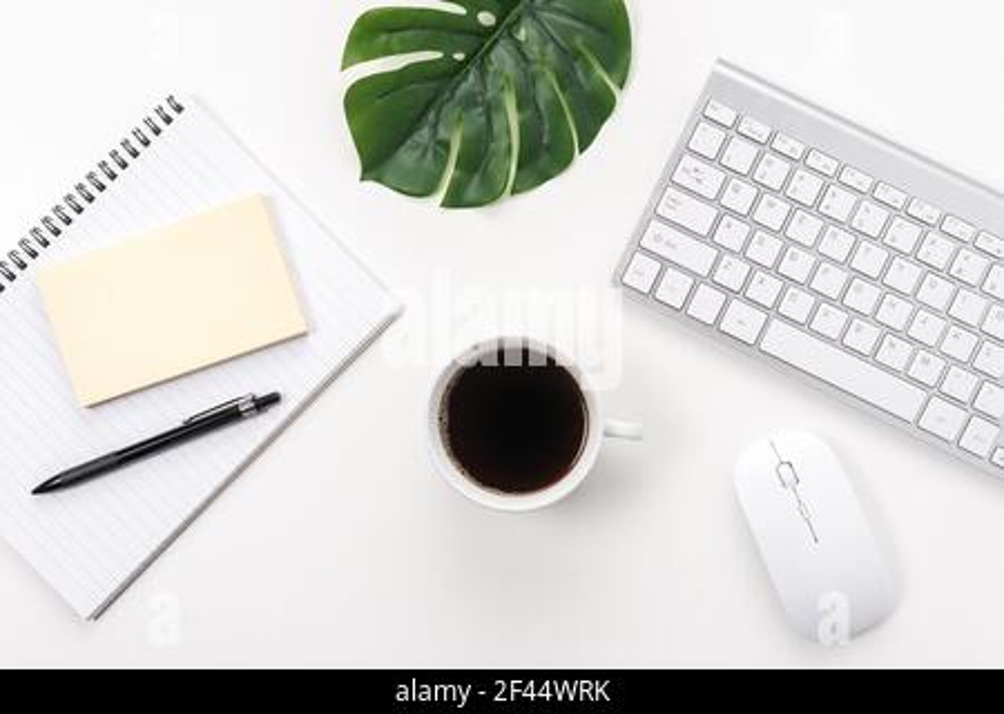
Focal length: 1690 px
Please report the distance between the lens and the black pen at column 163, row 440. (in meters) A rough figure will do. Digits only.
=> 0.90
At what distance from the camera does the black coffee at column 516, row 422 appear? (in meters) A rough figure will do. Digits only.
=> 0.87
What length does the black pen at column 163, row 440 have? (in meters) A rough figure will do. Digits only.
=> 0.14
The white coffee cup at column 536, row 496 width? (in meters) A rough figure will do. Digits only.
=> 0.09
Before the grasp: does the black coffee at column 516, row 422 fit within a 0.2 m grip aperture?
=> Yes.
